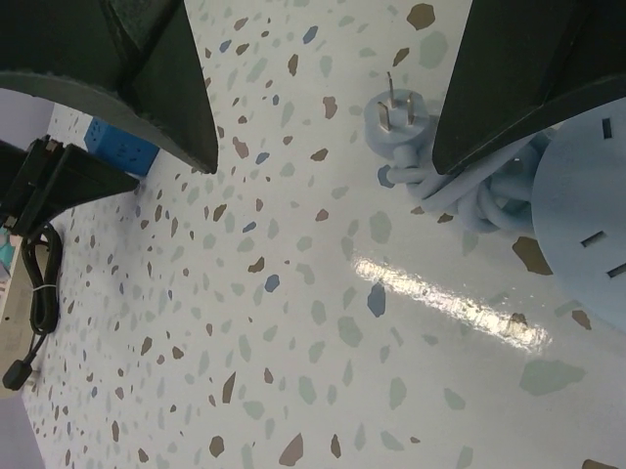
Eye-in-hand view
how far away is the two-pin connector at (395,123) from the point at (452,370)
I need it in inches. Approx. 5.1 in
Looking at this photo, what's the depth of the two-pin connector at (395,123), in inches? Approx. 8.0 in
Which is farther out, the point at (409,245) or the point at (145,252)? The point at (145,252)
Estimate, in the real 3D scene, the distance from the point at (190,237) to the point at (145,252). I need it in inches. Approx. 3.4 in
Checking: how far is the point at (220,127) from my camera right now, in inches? Approx. 14.2 in
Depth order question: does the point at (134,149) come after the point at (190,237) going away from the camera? Yes
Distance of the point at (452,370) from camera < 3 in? No
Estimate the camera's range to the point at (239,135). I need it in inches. Approx. 13.3 in
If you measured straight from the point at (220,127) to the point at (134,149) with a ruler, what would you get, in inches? Approx. 5.0 in
